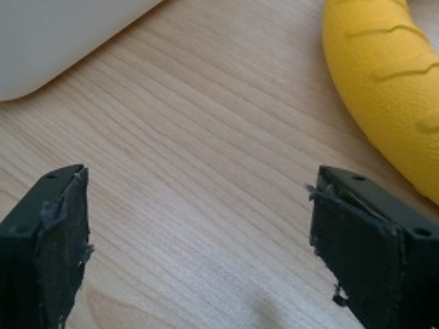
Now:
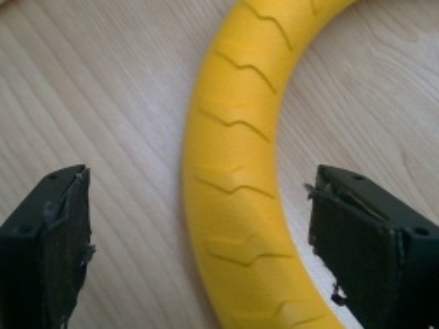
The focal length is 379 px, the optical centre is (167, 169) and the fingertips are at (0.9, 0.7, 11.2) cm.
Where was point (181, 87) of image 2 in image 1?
[299, 62]
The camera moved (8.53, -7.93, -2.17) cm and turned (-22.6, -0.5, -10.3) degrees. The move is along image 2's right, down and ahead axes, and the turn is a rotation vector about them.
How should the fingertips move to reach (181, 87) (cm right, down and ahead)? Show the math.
Same point in image 1: (299, 62)
Lens distortion: small
Corrected for the turn = (299, 62) rotated by (22.6, 0.5, 10.3) degrees = (367, -96)
Shift in x = 367 − 181 = 186 px
Pixels from centre = 367 − 167 = 200 px
Depth = (focal length × move right − pixels from centre × move ahead) ÷ shift = (379 × 8.53 − 200 × (-2.17)) ÷ 186 = (3232.87 − (-434)) ÷ 186 = 3666.87 ÷ 186 = 19.7 cm
Right of the camera = (x − centre x) × depth ÷ focal length = (181 − 167) × 19.7 ÷ 379 = 0.7 cm
Down from the camera = (y − centre y) × depth ÷ focal length = (87 − 169) × 19.7 ÷ 379 = -4.3 cm
From the fingertips = (right, down, depth) − fingertips = (0.7, -4.3, 19.7) − (0.9, 0.7, 11.2) = (-0.2, -5.0, 8.5) cm
Would closing now pinch that exact spot? no
